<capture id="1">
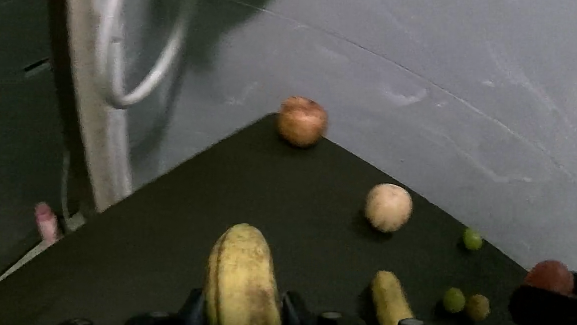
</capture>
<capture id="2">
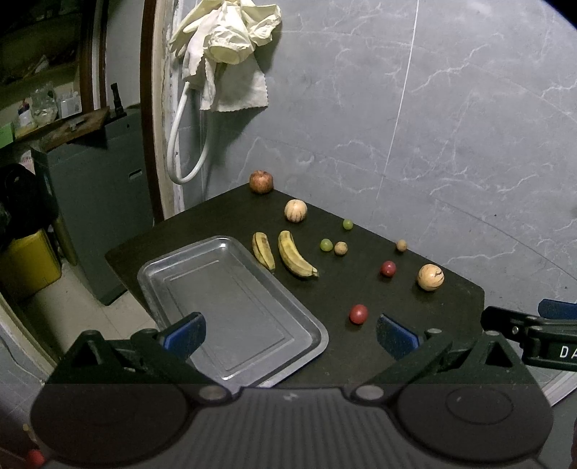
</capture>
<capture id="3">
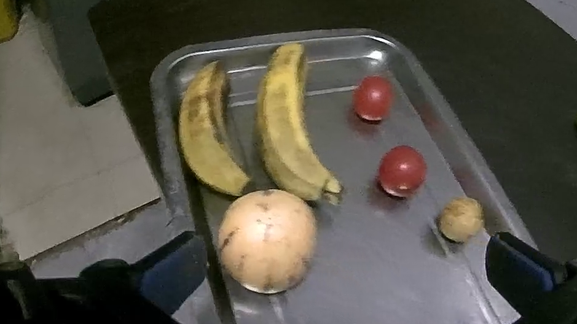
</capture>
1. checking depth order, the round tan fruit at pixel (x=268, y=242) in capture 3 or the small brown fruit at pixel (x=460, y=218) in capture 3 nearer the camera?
The round tan fruit at pixel (x=268, y=242) in capture 3 and the small brown fruit at pixel (x=460, y=218) in capture 3 differ in depth, and the closer of them is the round tan fruit.
